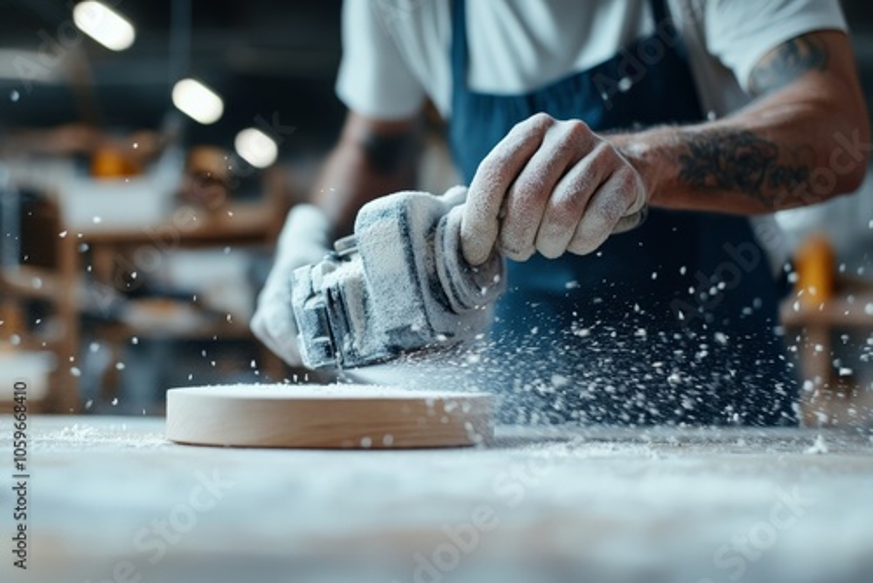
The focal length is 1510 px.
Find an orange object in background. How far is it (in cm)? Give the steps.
Location: (814, 271)
Opposite edges: (814, 304), (818, 234)
Span in pixels = √((818 - 814)² + (304 - 234)²) = 70 px
True span ≈ 20.0 cm
Depth = focal length · true span / span in pixels = 1510 · 20.0 / 70 = 431.4 cm
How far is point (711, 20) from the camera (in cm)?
248.1
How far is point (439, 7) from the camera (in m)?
2.721
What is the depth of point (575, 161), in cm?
200.2
